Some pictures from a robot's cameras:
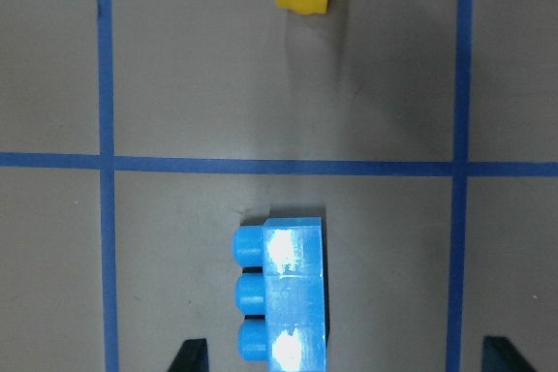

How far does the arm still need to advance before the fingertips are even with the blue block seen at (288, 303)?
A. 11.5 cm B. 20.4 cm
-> A
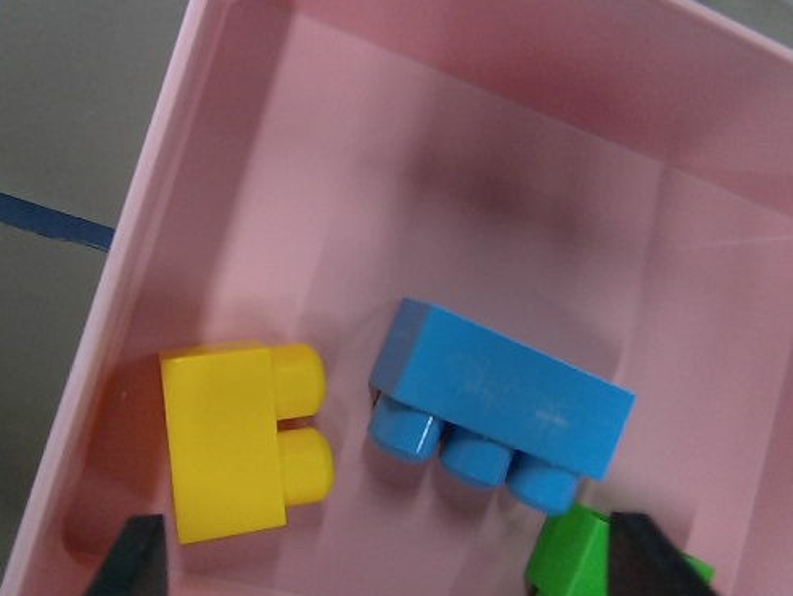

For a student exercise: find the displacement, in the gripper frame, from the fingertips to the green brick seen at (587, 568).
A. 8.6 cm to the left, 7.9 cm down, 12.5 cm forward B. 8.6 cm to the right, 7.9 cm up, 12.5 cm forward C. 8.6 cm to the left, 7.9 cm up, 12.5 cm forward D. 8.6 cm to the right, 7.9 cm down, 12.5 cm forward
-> D
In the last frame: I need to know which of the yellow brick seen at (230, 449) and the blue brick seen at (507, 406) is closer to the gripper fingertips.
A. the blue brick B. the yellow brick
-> B
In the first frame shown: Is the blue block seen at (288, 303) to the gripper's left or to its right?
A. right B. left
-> B
